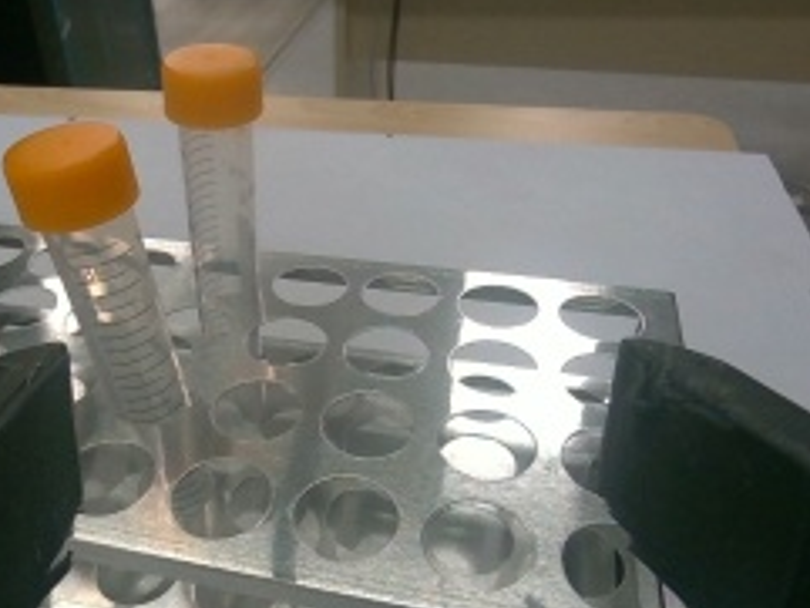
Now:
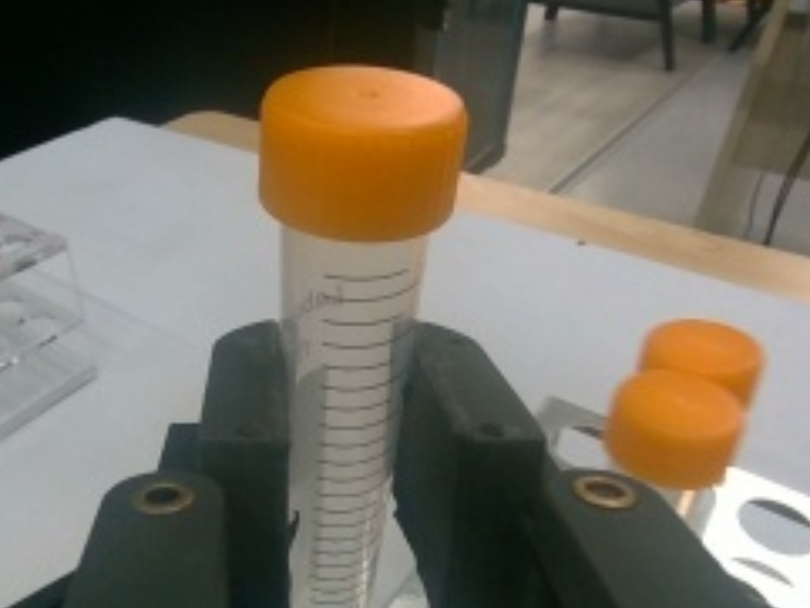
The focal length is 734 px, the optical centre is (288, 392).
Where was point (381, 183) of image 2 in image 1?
moved
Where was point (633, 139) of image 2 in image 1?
[288, 56]
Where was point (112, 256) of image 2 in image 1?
out of view
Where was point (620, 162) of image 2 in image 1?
[280, 80]
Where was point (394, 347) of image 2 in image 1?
moved
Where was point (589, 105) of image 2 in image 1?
[245, 32]
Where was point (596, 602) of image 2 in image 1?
on the gripper
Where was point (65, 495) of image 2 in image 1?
out of view
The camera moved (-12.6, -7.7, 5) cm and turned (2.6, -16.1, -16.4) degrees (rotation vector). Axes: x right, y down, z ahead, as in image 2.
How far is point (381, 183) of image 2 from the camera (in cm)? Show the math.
In image 1: it moved, so can't triangulate
Estimated depth ≈ 6.5 cm
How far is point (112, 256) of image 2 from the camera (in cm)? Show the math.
In image 1: out of view, so can't triangulate
Estimated depth ≈ 43.4 cm
